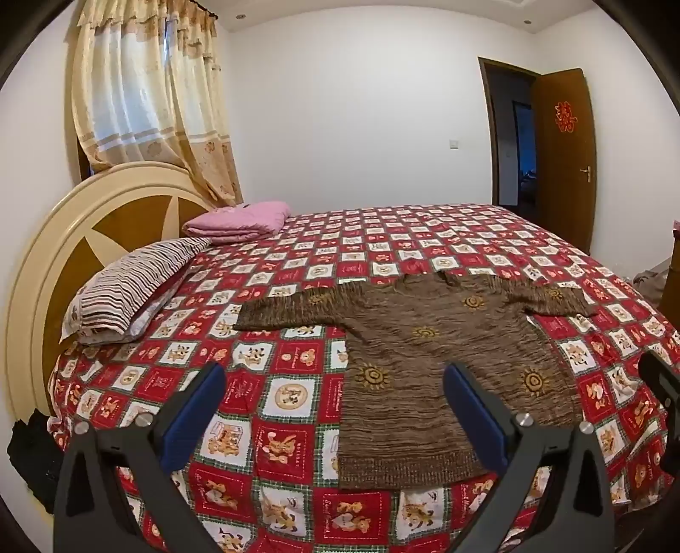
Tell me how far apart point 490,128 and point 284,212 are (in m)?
2.278

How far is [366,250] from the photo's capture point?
2.965ft

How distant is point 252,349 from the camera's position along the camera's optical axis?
49.3cm

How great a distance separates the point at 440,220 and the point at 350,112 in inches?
59.02

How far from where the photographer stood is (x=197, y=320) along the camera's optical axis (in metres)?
0.599

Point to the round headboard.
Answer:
(85, 221)

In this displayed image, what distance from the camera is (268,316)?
57.9 cm

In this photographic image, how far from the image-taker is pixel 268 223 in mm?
1236

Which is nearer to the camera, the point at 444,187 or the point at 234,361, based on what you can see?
the point at 234,361

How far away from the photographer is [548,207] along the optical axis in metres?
2.163

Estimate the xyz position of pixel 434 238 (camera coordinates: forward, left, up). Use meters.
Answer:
(0.946, -0.401, 0.201)

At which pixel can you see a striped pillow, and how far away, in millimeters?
(136, 280), 575 millimeters

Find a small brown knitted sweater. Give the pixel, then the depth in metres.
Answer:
[429, 365], 0.395 metres

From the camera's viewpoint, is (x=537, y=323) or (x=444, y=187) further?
(x=444, y=187)

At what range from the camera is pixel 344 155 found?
2.128 m

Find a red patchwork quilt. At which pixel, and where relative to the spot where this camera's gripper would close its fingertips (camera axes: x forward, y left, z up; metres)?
(289, 264), offset (0.734, 0.143, 0.119)

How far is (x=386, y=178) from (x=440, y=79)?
4.040 feet

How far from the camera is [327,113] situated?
1.948 m

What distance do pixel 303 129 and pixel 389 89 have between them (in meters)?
0.906

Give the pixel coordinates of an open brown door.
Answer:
(563, 157)

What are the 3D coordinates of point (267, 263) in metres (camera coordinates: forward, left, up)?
(0.896, 0.228, 0.091)

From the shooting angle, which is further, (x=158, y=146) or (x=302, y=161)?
(x=302, y=161)

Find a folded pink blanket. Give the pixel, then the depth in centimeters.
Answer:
(242, 223), 122.3 centimeters
